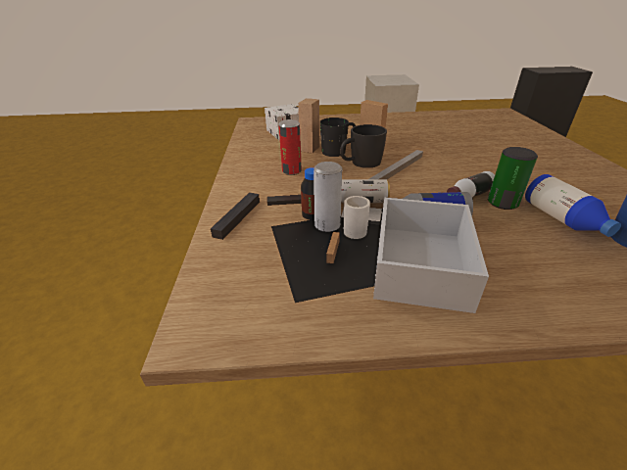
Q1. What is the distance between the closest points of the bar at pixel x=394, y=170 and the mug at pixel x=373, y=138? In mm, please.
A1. 42

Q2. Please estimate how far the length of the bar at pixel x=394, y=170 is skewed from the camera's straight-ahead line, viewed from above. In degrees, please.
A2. 42

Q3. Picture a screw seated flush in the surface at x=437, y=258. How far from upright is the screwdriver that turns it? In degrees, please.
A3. 0

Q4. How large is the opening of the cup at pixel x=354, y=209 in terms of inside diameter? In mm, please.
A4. 40

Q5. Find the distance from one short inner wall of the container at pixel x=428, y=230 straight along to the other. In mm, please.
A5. 187

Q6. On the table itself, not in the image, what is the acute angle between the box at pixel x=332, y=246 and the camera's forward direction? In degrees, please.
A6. 13

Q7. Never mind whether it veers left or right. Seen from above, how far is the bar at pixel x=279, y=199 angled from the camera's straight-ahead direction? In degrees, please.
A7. 85

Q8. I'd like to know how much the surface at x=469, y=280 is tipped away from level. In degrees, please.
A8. 90

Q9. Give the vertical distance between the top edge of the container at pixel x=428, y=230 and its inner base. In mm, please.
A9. 68

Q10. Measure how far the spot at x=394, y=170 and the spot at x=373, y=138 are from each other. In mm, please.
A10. 99

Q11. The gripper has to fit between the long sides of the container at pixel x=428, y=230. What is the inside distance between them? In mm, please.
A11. 140

